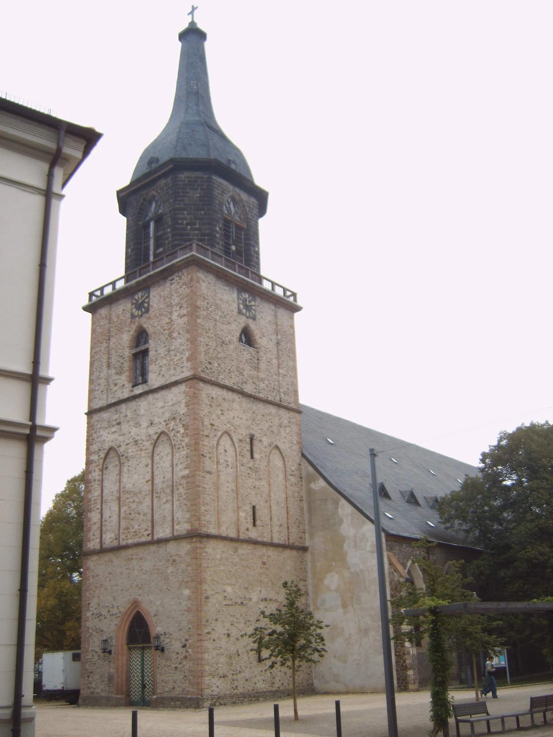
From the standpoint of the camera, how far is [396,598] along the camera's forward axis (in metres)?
16.7

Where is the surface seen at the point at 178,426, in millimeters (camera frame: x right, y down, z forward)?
(-3203, 1905, 24984)

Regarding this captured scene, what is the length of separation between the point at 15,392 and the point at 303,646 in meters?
11.5

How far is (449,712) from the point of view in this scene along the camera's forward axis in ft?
43.9

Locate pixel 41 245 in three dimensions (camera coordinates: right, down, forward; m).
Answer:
(-3.96, -2.08, 12.90)

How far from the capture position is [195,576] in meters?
22.7

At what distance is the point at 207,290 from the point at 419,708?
14944 mm

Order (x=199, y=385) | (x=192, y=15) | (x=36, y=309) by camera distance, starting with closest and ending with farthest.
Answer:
(x=36, y=309)
(x=199, y=385)
(x=192, y=15)

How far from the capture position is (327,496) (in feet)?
91.1

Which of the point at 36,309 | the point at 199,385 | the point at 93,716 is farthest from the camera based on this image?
the point at 199,385

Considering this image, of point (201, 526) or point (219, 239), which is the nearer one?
point (201, 526)

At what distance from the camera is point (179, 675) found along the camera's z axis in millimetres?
22266

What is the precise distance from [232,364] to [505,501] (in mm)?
12444

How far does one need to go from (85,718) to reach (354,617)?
9663 mm

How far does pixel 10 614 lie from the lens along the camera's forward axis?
428 inches

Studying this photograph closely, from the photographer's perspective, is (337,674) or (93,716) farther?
(337,674)

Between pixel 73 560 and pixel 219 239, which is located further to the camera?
pixel 73 560

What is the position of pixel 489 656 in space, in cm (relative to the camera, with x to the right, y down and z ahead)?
(539, 731, 1939)

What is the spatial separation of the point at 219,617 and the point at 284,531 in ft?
15.7

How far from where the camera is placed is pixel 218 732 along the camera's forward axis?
15250mm

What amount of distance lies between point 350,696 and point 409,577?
16.8 ft

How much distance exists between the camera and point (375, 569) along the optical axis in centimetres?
2562

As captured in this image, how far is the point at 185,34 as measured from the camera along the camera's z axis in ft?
110
